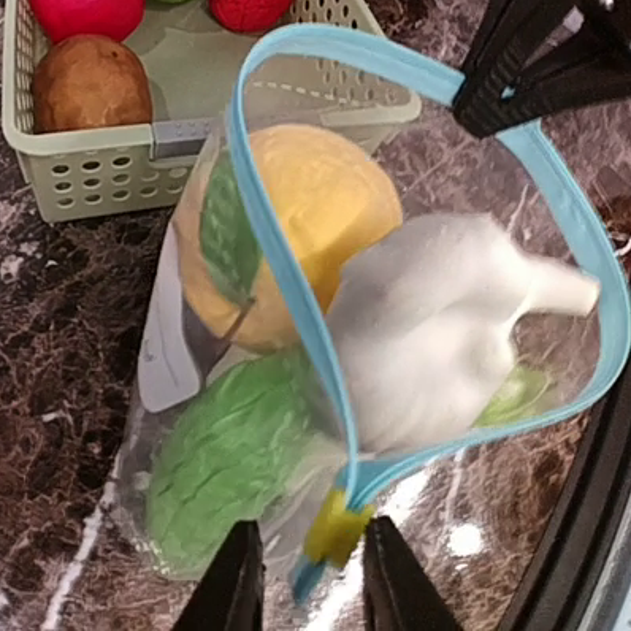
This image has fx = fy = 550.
What's the remaining forward stroke to the basket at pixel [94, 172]?
Answer:
172 mm
How far do I shift left or right to line up with the basket?
Answer:
100 mm left
In this camera frame, is the basket above or below where the gripper is pointing, i.e. should it move up or down?
Answer:
Up
